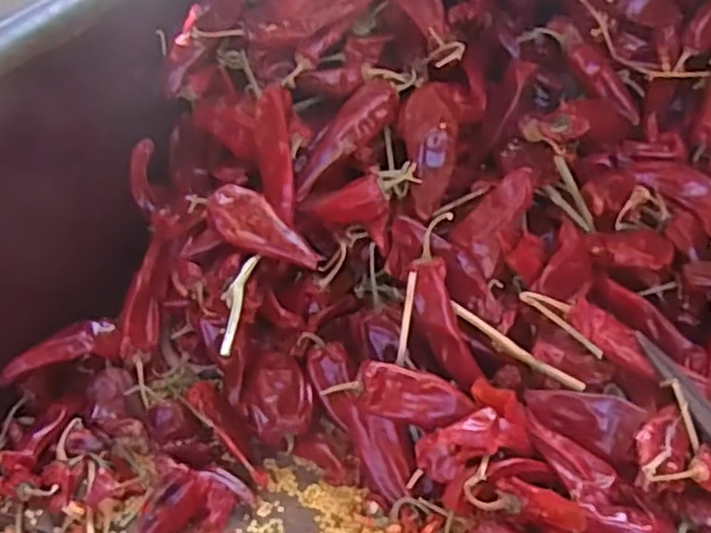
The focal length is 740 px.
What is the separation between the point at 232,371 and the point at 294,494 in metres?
0.09

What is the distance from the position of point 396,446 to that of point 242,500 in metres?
0.10

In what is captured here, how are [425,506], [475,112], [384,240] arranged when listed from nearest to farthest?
[425,506]
[384,240]
[475,112]

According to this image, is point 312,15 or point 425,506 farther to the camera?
point 312,15

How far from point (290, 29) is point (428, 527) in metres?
0.33

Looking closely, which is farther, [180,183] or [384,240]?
[180,183]

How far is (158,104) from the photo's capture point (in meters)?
0.57

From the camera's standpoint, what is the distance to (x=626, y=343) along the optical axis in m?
0.41

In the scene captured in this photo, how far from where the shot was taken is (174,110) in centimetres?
59.0

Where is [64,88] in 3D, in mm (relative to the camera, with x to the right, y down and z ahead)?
(-180, -107, 470)

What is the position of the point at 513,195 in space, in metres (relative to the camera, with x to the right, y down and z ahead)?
(0.091, -0.039, 0.429)

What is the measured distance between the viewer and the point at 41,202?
47.2 centimetres

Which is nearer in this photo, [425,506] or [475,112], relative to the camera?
[425,506]

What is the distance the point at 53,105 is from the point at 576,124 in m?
0.33

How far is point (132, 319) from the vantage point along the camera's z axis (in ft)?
1.63

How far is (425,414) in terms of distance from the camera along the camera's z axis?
412mm

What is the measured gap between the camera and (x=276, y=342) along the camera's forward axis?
0.51 metres

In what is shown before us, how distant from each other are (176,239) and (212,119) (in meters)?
0.09

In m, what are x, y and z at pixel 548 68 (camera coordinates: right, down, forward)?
(0.138, -0.139, 0.543)

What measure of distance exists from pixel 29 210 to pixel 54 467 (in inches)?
6.22

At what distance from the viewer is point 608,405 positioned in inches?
15.50

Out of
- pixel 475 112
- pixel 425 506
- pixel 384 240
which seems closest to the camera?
pixel 425 506

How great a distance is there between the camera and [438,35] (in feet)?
1.63
